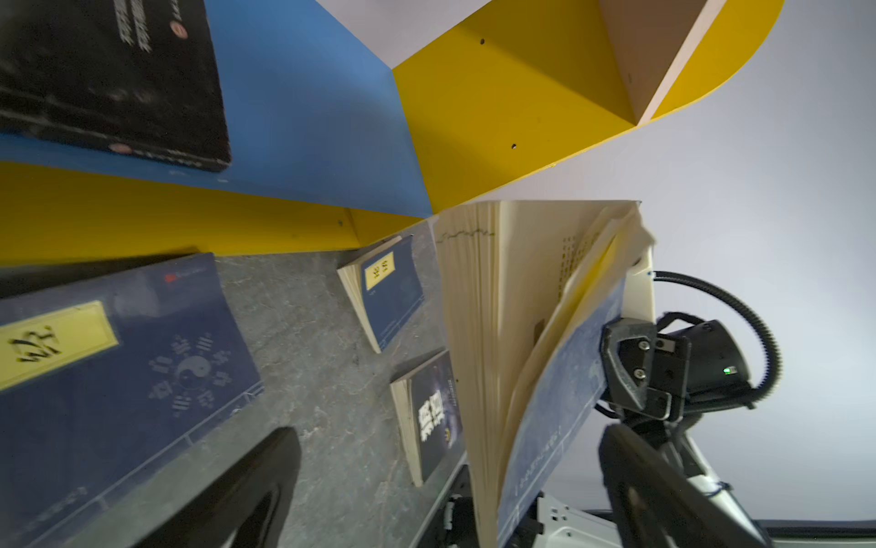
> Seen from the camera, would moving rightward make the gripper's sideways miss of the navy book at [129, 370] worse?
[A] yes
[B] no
[A]
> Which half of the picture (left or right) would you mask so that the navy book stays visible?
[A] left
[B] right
[B]
